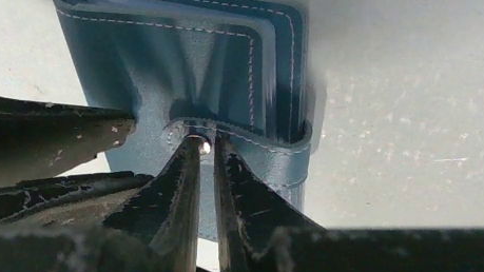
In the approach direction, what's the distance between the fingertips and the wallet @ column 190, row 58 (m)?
0.010 m

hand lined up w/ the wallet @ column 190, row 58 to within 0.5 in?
Nope

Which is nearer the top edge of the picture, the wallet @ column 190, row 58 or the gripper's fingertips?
The wallet @ column 190, row 58

